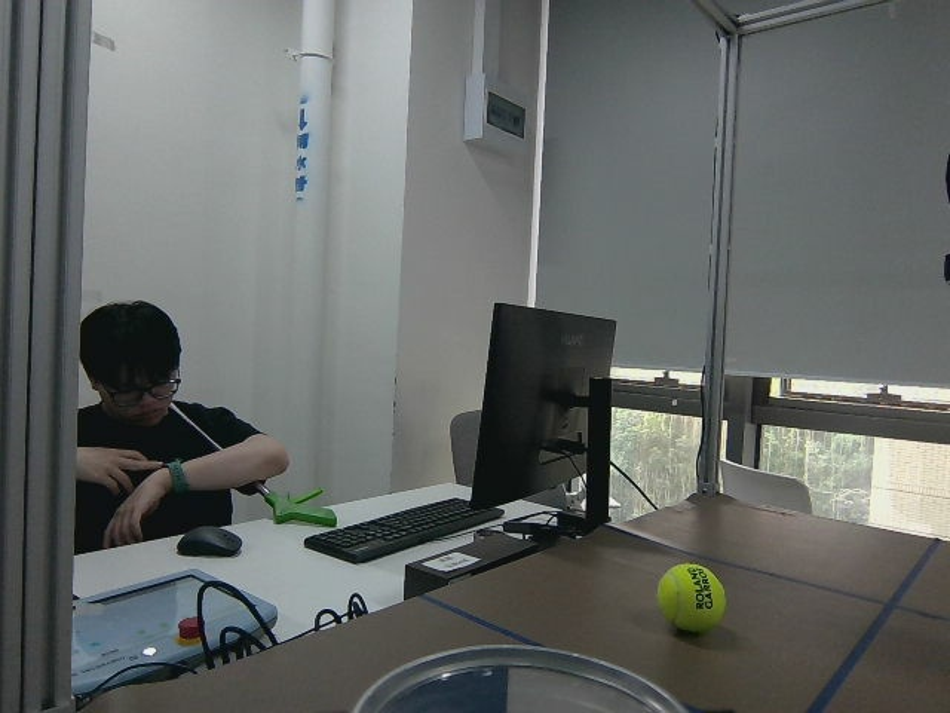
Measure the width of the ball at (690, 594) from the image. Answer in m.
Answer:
0.066 metres
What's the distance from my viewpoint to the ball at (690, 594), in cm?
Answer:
69.7 centimetres
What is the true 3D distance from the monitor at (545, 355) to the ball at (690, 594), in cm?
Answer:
55.5 centimetres
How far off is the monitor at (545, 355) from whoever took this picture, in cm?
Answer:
118.6 centimetres
